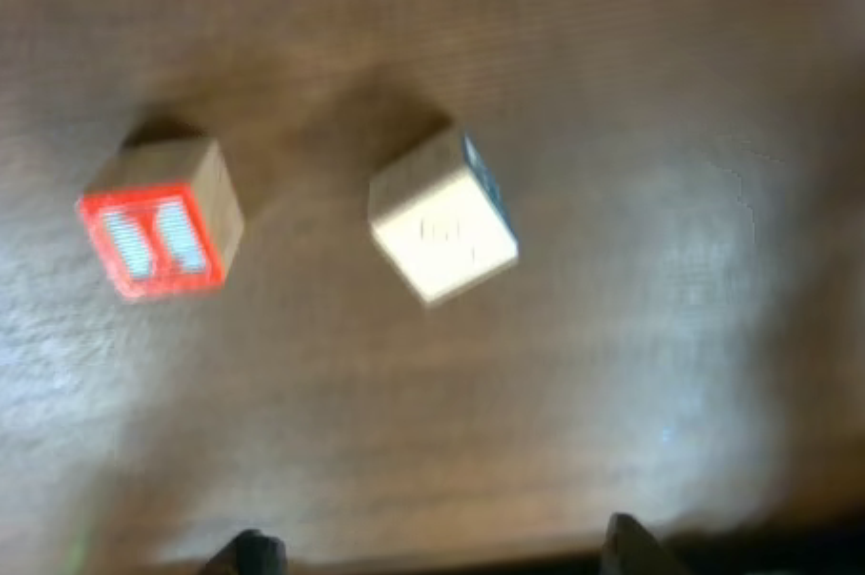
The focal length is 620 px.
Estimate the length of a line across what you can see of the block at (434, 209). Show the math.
Real span ≈ 4.1 cm
Opposite edges: (402, 157), (477, 281)
Span in pixels = √((477 - 402)² + (281 - 157)²) = 145 px
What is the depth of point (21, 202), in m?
0.183
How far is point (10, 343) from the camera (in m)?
0.217
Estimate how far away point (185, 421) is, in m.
0.245
